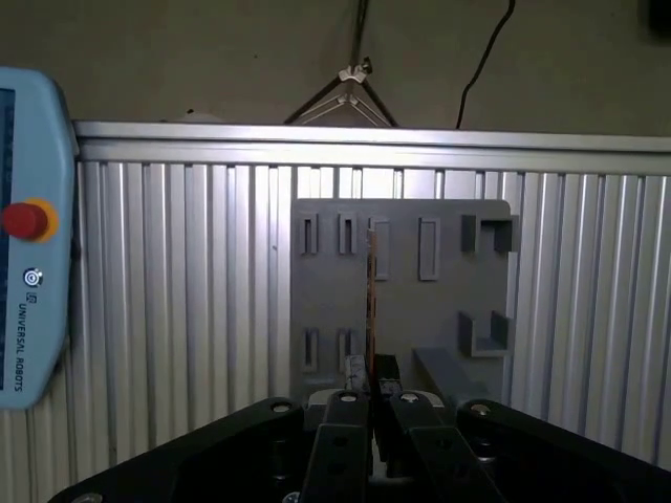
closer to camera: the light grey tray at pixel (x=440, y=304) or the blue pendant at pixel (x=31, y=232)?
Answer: Looks like the blue pendant.
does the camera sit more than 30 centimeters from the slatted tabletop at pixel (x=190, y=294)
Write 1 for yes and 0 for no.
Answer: 1
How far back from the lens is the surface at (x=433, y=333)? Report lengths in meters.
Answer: It's 0.400 meters away.
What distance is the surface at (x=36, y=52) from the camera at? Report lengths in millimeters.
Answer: 1087 millimeters, roughly.
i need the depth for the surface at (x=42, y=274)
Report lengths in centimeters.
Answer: Depth: 35.1 centimeters.
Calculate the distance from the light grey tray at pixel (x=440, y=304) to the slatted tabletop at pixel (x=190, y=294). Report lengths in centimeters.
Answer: approx 24.2 centimeters
